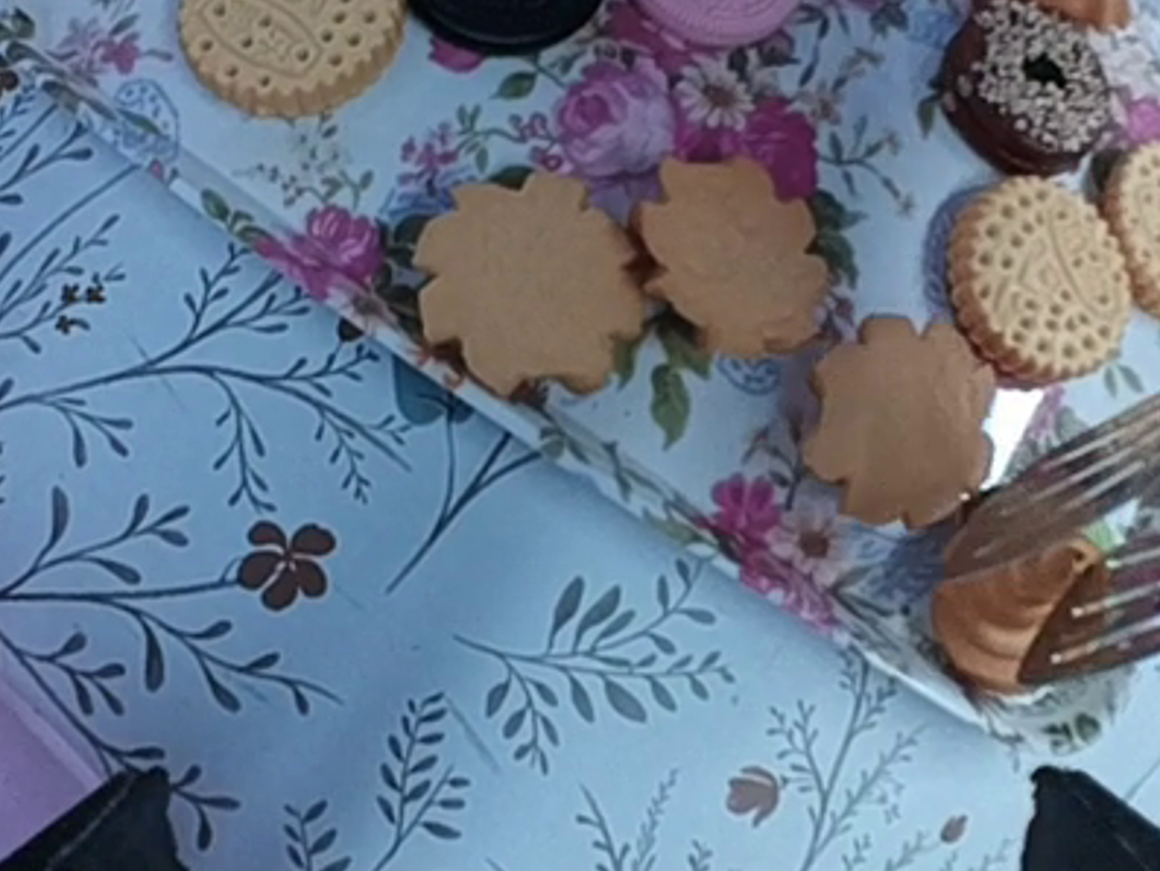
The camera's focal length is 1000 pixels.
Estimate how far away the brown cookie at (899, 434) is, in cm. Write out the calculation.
True size ≈ 4.0 cm
Edges: (889, 520), (912, 325)
Apparent size = sqrt((912 - 889)^2 + (520 - 325)^2) = 196 px
Distance from the camera = focal length * true size / apparent size = 1000 * 4.0 / 196 = 20.4 cm
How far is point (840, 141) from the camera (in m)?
0.22
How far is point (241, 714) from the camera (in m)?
0.17
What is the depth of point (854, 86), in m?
0.22
